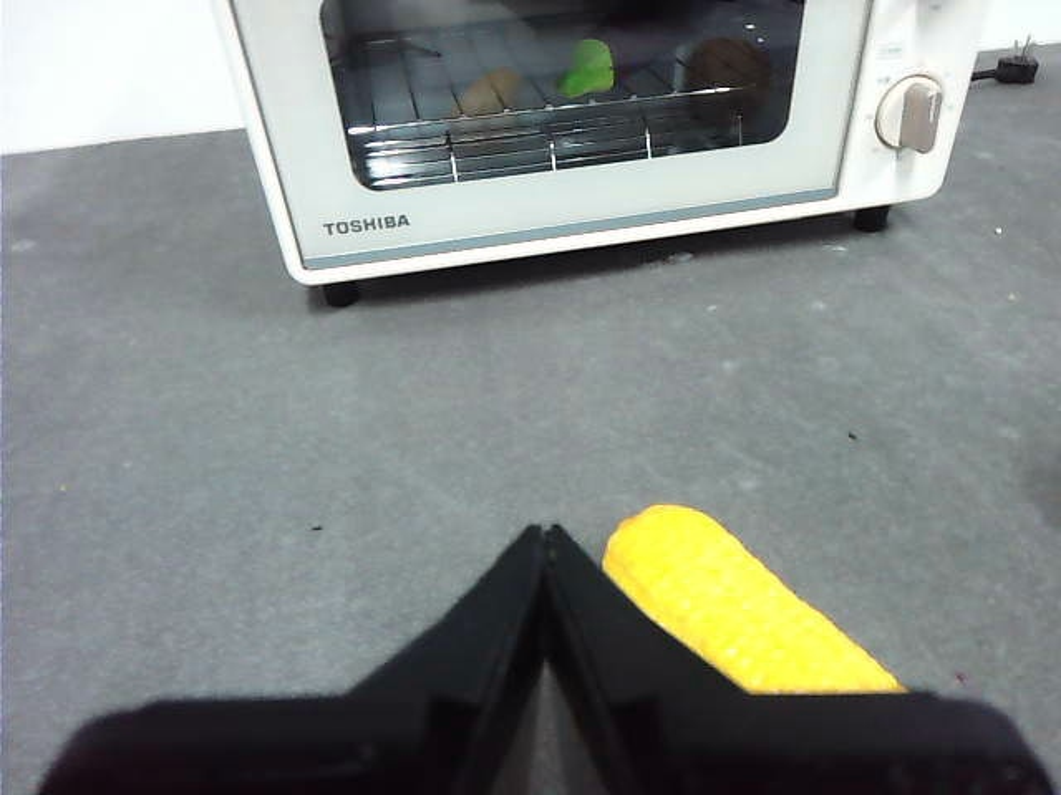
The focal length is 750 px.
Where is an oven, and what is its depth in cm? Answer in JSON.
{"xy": [581, 184], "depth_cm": 38.6}
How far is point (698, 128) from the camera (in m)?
0.384
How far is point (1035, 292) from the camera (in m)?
0.397
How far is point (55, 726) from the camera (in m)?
0.226
